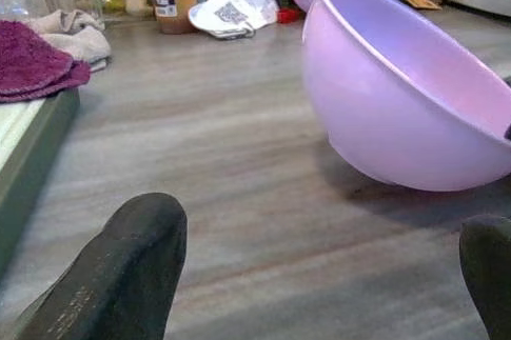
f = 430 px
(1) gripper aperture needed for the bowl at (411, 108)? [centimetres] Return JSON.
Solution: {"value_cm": 11.6}
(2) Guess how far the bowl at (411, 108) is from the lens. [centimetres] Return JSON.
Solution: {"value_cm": 16.6}
